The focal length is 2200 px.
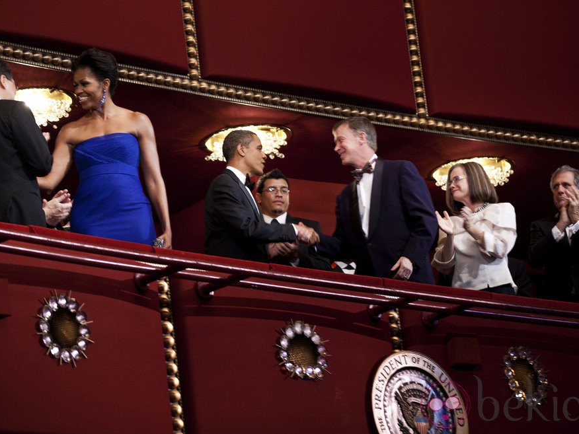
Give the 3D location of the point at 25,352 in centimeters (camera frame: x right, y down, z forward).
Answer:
(-97, 50, 810)

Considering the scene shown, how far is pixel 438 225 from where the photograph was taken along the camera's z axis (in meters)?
10.9

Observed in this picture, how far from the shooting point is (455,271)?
1107cm

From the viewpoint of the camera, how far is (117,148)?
10.3 metres

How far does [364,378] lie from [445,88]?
469 cm

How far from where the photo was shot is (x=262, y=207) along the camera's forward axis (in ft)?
40.8

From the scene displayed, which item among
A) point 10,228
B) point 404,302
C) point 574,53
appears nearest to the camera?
point 10,228

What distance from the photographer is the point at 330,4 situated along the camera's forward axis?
1348 centimetres

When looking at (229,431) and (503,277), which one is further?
(503,277)

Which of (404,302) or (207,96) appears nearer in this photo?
(404,302)

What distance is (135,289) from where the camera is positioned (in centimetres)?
893

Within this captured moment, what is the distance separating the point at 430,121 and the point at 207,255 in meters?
5.33

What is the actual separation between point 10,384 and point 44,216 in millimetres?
1257

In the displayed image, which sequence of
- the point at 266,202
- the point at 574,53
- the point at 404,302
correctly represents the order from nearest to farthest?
the point at 404,302
the point at 266,202
the point at 574,53

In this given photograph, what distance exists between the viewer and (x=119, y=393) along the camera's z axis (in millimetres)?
8395

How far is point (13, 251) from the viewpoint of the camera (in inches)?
319

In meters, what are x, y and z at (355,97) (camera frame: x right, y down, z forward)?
(0.40, -0.72, 13.29)

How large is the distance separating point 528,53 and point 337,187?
1891 millimetres

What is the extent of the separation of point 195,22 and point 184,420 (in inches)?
170

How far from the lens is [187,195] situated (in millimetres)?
15520

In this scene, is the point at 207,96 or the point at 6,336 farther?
the point at 207,96

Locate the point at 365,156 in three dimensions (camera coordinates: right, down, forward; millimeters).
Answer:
(382, -307, 11119)

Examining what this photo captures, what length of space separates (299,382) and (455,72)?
5195 mm
